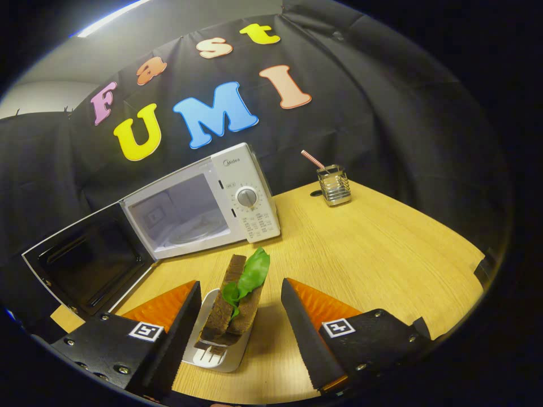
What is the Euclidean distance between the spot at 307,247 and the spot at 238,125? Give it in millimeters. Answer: 668 millimeters
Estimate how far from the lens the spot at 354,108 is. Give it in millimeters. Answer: 681 millimeters
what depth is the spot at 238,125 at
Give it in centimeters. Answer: 74.3 centimeters
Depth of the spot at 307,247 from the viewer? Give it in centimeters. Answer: 33.8 centimeters
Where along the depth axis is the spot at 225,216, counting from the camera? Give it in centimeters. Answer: 41.3 centimeters
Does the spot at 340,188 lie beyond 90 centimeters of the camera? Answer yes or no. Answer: no
